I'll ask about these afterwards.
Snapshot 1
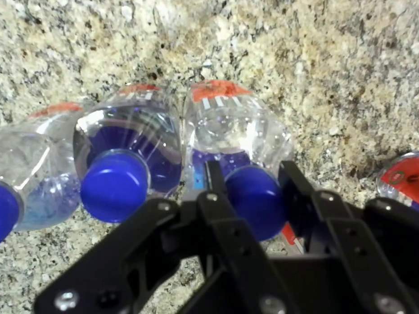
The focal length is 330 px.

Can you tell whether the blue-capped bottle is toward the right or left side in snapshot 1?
left
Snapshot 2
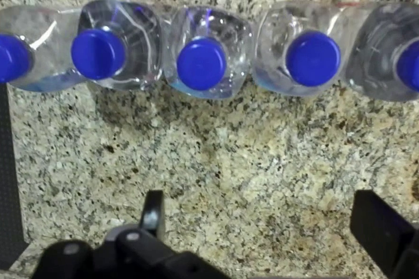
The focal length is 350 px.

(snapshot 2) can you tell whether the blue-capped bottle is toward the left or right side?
left
